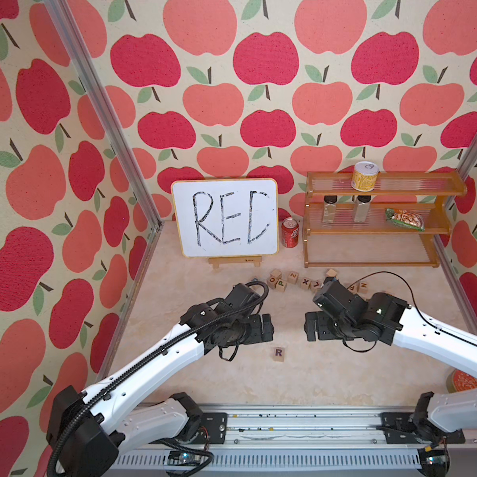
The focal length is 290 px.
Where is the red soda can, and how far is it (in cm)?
(290, 227), 107.0 cm
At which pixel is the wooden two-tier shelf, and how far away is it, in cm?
(398, 223), 96.5 cm
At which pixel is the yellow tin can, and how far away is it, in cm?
(363, 180), 88.3 cm
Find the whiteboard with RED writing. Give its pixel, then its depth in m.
(219, 218), 0.992 m
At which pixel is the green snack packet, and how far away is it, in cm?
(412, 220), 95.2 cm
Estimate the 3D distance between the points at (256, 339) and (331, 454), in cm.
35.3
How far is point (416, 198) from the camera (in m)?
1.180
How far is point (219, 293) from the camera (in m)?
1.016
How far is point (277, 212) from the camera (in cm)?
99.4
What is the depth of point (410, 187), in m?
1.131
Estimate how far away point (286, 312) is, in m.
0.971
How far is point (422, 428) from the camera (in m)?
0.653
